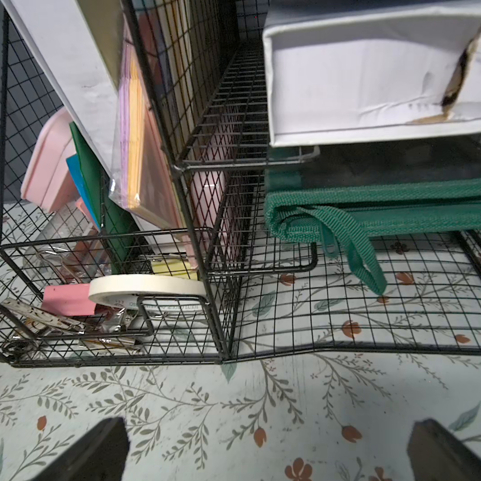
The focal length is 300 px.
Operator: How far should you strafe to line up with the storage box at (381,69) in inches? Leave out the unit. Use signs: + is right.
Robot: 1.7
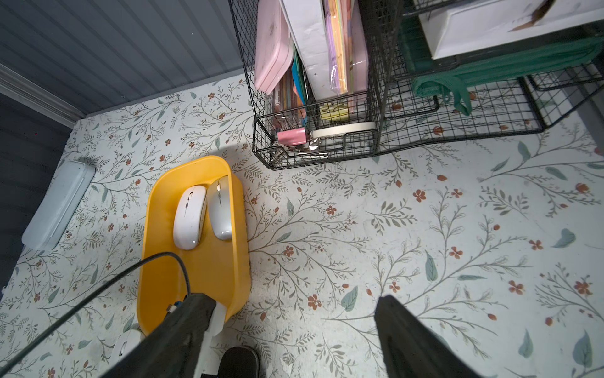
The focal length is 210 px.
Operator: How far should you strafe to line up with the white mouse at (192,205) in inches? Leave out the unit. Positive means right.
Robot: -7.3
